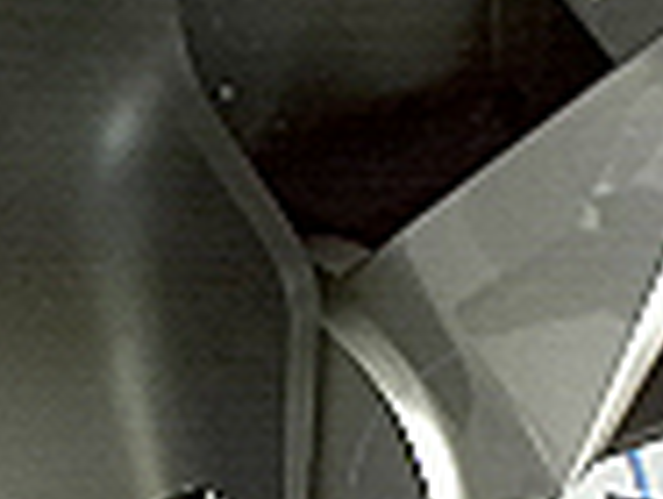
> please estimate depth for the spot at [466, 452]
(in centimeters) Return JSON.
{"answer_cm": 17.2}
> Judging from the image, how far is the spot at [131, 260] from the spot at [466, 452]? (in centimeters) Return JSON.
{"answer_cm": 10.4}
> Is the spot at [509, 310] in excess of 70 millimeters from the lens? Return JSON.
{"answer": true}
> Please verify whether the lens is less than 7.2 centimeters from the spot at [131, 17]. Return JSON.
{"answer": false}
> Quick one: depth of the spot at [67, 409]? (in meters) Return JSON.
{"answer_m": 0.175}
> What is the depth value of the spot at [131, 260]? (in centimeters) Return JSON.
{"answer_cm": 16.9}
